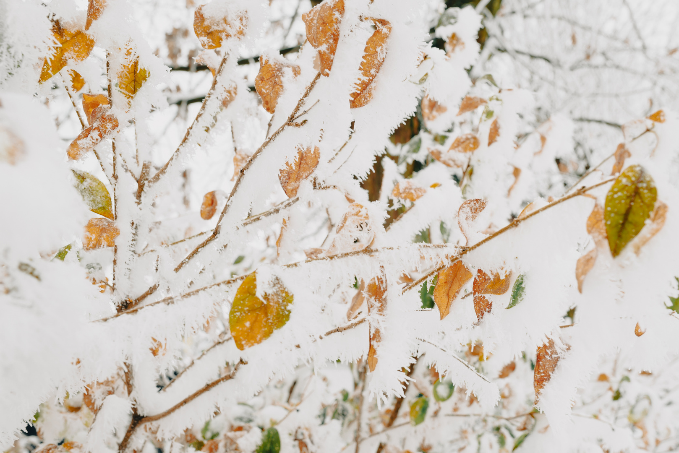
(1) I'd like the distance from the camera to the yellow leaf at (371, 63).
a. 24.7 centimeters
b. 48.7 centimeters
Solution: a
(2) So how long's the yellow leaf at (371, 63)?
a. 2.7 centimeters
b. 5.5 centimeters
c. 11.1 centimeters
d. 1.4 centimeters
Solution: b
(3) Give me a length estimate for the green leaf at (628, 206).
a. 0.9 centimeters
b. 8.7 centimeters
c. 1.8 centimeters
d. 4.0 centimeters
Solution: d
